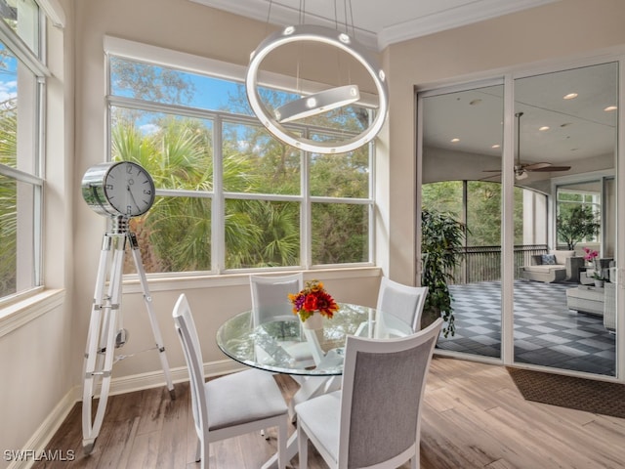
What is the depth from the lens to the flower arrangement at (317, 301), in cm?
188.7
